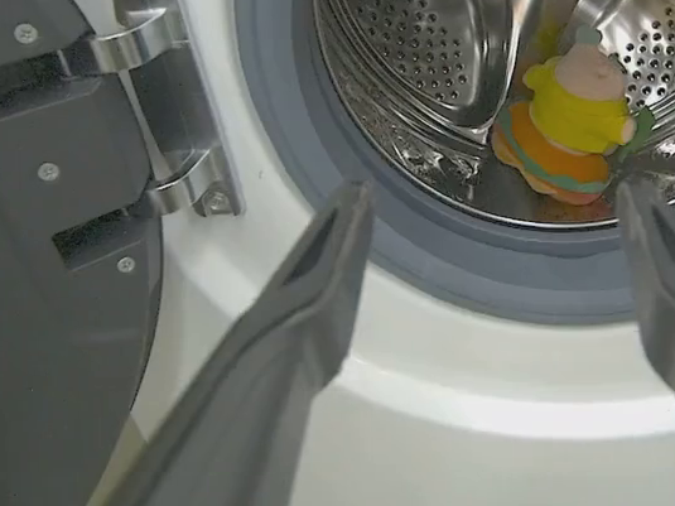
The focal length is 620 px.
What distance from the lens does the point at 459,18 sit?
0.64 meters

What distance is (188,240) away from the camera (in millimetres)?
387

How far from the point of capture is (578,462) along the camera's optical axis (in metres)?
0.41

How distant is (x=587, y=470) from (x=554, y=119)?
13.02 inches

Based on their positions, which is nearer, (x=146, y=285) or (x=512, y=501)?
(x=146, y=285)

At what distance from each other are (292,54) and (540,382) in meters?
0.26

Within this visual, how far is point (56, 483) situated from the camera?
0.36m

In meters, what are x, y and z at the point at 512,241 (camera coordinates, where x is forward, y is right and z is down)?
(0.423, 0.119, -0.006)

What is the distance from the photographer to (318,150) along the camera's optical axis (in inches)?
13.45

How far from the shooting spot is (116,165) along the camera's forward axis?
12.01 inches

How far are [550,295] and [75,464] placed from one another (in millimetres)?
262

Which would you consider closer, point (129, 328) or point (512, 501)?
point (129, 328)

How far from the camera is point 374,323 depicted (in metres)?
0.41

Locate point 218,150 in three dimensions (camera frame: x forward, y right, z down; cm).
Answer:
(35.0, -6.2, -5.5)

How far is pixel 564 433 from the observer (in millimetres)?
400

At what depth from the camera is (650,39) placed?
600mm

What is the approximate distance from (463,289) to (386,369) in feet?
0.28

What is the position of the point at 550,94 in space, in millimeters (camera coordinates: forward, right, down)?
(585, 208, -158)

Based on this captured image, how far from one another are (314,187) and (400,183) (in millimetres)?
85

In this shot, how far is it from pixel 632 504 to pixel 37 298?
39.0cm
